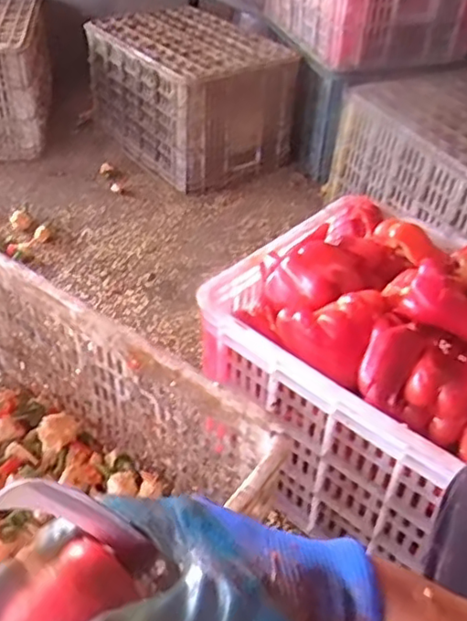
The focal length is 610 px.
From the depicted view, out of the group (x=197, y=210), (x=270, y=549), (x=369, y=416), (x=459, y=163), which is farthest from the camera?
(x=197, y=210)

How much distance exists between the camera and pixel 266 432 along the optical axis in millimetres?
608

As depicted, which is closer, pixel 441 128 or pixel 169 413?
pixel 169 413

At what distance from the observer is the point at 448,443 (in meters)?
0.622

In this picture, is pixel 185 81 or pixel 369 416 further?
pixel 185 81

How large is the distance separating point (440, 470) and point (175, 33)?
126.8cm

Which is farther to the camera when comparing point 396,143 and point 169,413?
point 396,143

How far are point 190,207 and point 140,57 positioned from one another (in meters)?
0.361

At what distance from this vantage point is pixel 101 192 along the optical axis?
4.733 feet

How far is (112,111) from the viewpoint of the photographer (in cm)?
158.3

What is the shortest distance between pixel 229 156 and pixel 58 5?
101.9 centimetres

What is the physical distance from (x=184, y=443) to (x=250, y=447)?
0.112 meters

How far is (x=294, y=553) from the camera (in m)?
0.309

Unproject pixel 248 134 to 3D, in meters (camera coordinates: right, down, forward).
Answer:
(0.035, -0.424, 1.470)

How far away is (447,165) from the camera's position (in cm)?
104.4

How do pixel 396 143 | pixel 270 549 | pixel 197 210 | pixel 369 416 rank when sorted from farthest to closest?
pixel 197 210 → pixel 396 143 → pixel 369 416 → pixel 270 549

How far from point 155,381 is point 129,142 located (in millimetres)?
1059

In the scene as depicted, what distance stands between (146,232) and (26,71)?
50.8 cm

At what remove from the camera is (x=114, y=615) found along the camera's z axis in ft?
0.915

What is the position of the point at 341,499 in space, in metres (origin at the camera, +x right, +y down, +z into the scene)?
(0.125, 0.221, 0.737)

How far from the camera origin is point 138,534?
0.316 metres

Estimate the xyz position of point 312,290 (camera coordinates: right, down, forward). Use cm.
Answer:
(9.3, -2.4, 74.3)

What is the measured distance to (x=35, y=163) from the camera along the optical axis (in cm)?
153.1
